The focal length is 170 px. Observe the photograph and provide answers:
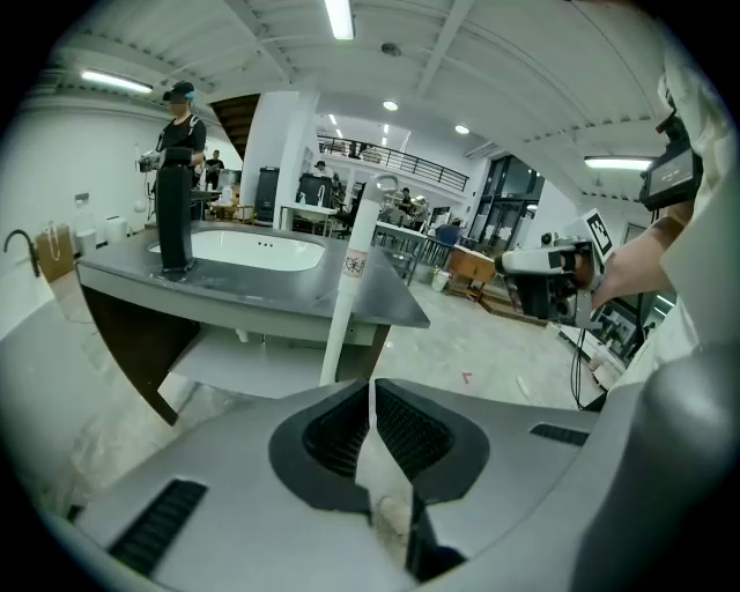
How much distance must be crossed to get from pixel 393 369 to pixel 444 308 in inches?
53.99

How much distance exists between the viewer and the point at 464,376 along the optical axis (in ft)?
3.867

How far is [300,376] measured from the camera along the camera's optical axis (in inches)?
26.29

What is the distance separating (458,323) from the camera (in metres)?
1.909

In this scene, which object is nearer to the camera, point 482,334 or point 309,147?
point 482,334

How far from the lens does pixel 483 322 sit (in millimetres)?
2114

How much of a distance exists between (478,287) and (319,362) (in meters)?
3.088

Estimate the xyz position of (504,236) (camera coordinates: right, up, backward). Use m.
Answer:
(4.316, 1.916, -4.741)

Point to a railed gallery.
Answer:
[398,160]

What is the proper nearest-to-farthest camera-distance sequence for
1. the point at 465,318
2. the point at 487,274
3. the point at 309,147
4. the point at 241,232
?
the point at 241,232
the point at 465,318
the point at 487,274
the point at 309,147

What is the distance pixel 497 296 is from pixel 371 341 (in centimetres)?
331.0

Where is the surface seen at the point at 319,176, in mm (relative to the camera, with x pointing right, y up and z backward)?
(-799, 1830, -2331)

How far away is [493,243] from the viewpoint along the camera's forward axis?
528.3 cm

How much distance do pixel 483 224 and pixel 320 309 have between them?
7.479 m

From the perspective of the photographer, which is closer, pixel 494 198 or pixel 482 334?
pixel 482 334

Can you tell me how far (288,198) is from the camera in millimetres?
2135

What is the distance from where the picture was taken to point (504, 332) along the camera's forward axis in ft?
6.545

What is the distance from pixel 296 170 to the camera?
2.087 meters
